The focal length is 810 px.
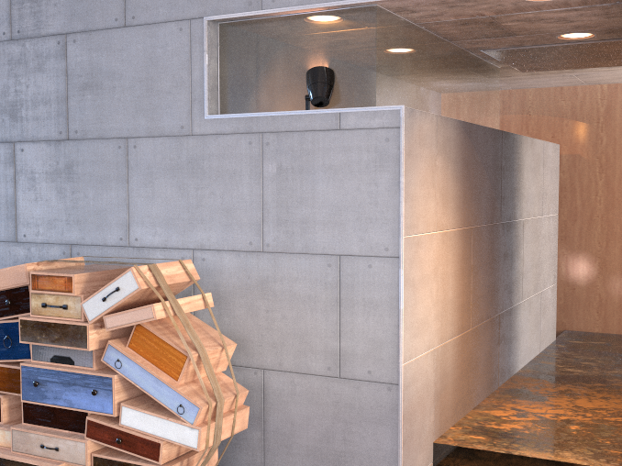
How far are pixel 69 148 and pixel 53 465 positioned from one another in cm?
208

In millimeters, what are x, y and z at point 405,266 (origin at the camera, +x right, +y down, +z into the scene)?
(513, 183, 4420)

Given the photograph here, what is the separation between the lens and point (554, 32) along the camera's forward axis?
208 inches

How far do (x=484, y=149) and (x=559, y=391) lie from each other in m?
1.95

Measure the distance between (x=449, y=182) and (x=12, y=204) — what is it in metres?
3.02

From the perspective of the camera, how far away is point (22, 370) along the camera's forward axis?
470 centimetres

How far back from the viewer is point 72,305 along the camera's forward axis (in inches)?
176

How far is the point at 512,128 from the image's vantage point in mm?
8954

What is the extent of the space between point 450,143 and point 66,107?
254cm

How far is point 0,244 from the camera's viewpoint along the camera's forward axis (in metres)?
5.78

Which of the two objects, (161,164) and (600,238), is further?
(600,238)

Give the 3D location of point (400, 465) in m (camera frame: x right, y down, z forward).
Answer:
(0.49, 1.27, 4.42)

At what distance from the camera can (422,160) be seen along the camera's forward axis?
4618mm

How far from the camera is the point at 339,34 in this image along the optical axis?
15.1 feet

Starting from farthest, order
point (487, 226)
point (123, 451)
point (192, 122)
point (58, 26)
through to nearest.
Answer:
1. point (487, 226)
2. point (58, 26)
3. point (192, 122)
4. point (123, 451)

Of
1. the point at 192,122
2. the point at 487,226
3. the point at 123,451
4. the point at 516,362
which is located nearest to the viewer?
the point at 123,451

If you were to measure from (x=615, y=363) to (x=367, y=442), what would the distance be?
138 inches

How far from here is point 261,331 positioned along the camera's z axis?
4.80 meters

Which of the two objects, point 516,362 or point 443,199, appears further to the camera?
point 516,362

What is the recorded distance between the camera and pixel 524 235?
6.88 meters

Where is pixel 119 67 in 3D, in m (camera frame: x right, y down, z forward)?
(-1.22, -1.05, 5.20)

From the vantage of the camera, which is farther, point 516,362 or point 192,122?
point 516,362

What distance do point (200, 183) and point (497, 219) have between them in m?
2.38
